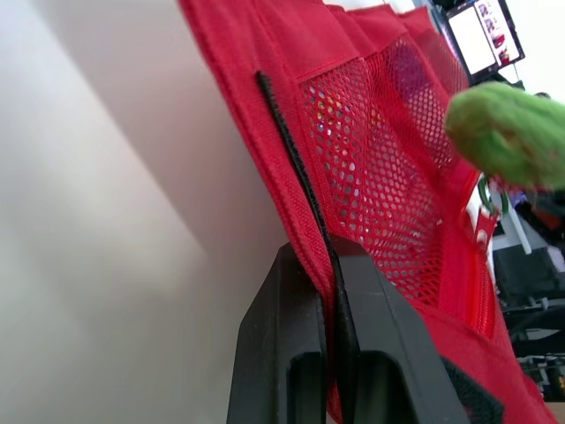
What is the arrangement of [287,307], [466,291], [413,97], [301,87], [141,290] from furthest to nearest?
[413,97], [466,291], [301,87], [141,290], [287,307]

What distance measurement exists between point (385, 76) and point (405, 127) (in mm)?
30

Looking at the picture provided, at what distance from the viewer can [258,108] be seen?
0.224ft

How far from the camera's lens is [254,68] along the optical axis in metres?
0.074

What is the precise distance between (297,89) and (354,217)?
47 millimetres

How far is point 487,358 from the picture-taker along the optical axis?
4.69 inches

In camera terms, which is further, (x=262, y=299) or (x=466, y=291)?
(x=466, y=291)

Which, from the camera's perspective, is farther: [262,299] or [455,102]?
[455,102]

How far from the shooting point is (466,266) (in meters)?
0.163

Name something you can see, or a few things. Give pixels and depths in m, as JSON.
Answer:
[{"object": "black strip", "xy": [292, 146], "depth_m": 0.073}]

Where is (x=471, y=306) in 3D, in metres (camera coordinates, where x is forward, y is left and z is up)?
(0.144, -0.079, -0.039)

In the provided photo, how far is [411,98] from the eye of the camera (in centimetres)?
19.6

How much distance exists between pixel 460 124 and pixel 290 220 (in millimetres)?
118

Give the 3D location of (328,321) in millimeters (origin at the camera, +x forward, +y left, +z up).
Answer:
(67, -9, -21)

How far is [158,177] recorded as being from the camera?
0.306 feet

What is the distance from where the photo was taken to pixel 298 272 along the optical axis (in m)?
0.068

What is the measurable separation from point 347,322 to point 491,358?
0.091 m

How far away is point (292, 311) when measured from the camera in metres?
0.061
